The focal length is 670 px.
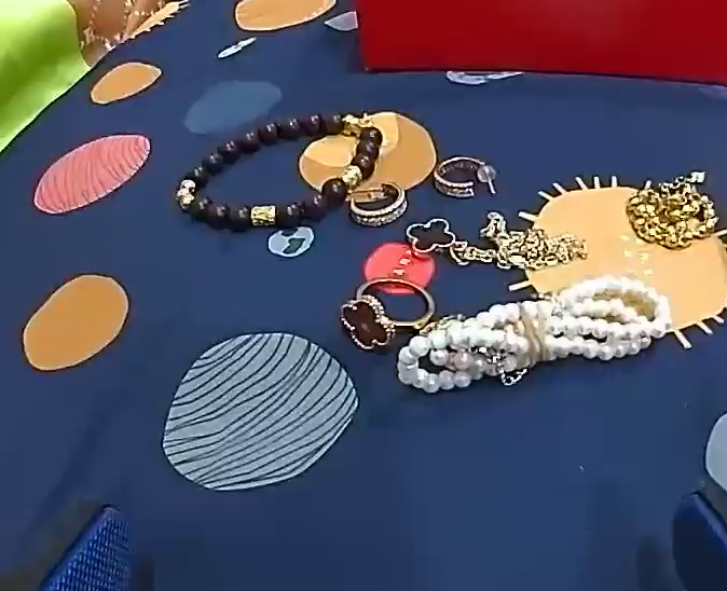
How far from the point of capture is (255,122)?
245 mm

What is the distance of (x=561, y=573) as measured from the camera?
0.386 ft

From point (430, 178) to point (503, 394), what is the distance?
84mm

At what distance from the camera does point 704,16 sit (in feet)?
0.685

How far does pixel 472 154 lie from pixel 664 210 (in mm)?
65

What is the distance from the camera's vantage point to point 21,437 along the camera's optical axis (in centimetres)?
15.5

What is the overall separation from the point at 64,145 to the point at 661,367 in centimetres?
24.3

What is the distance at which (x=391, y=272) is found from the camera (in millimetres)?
181

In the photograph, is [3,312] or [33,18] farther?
[33,18]

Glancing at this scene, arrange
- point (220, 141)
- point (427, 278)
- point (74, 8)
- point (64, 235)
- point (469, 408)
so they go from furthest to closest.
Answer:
1. point (74, 8)
2. point (220, 141)
3. point (64, 235)
4. point (427, 278)
5. point (469, 408)

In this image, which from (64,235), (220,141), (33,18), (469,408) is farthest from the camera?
(33,18)

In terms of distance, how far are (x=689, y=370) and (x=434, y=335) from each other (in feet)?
0.208

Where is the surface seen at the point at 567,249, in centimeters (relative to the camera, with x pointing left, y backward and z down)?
(-5.6, -17.8, -1.3)

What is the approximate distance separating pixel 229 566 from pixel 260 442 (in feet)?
0.100

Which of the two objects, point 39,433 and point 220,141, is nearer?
point 39,433

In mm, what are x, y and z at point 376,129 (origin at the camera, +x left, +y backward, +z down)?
(-4, -222, -56)

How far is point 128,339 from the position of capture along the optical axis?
6.86 inches

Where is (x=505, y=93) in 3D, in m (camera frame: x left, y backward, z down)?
(-0.052, -0.236, -0.076)

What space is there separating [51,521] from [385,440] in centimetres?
8.1

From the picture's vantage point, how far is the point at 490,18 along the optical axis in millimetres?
231

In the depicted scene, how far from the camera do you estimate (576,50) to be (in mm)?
233

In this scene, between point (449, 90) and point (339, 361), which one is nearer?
point (339, 361)

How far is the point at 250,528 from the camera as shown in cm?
13.2
